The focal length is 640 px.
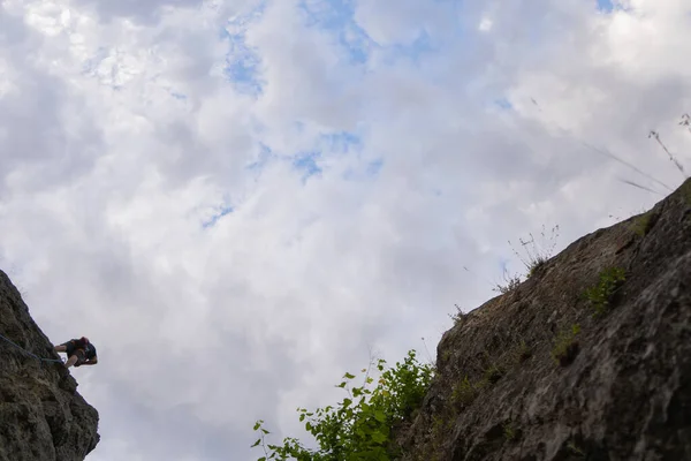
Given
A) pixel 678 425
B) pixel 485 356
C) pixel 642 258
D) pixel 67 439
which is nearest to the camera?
pixel 678 425

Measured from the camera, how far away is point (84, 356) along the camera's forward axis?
15.1 m

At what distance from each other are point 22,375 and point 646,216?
34.3 feet

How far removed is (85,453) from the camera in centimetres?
1345

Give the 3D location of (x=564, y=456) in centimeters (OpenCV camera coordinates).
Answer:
(199, 205, 584)

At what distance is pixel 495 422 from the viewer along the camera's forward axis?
754 cm

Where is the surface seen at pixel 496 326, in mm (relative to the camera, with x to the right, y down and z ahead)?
(2440, 1549, 10367)

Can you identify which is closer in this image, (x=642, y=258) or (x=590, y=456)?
(x=590, y=456)

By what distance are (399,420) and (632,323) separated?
25.0 ft

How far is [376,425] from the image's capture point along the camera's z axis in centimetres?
1110

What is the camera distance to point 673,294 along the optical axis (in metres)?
5.18

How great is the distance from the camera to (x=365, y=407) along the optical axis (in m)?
10.7

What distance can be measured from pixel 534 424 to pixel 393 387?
6436mm

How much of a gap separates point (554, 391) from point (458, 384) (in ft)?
12.1

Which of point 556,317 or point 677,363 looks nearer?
point 677,363

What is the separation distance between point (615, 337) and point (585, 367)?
0.47 metres

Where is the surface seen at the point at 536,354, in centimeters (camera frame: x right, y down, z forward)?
(241, 156, 813)

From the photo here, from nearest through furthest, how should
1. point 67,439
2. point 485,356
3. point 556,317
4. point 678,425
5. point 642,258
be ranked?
point 678,425 < point 642,258 < point 556,317 < point 485,356 < point 67,439

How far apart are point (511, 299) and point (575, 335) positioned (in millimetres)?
3843

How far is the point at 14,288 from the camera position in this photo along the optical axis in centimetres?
1315

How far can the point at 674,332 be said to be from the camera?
4.95 metres

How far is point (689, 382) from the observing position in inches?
182

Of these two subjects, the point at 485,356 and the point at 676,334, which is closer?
the point at 676,334
